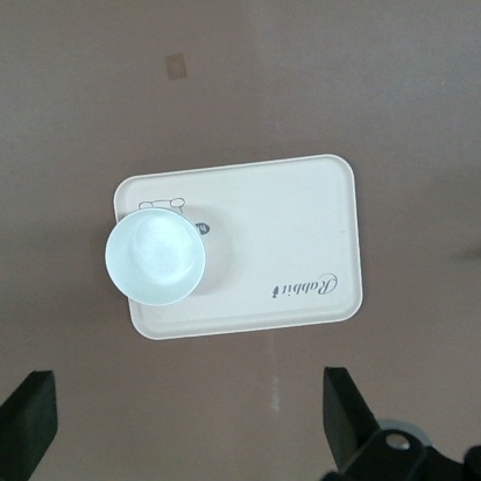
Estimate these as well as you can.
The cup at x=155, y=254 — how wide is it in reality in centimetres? ~11.8 centimetres
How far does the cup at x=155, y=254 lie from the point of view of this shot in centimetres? ~57.7 centimetres
